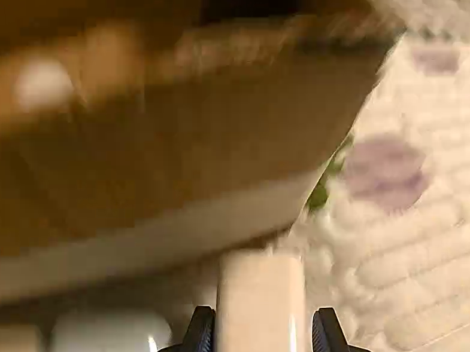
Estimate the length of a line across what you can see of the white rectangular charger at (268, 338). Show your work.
Real size ≈ 2.7 cm
Opposite edges: (215, 337), (310, 340)
Apparent size = sqrt((310 - 215)^2 + (340 - 337)^2) = 95 px
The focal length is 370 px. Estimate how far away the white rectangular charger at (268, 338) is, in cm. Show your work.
Depth = focal length * real size / apparent size = 370 * 2.7 / 95 = 10.5 cm
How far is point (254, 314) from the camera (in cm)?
10.6
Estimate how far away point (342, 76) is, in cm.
6.8
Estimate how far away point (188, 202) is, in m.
0.091
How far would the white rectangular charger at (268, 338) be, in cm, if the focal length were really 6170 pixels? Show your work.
Depth = focal length * real size / apparent size = 6170 * 2.7 / 95 = 175.4 cm
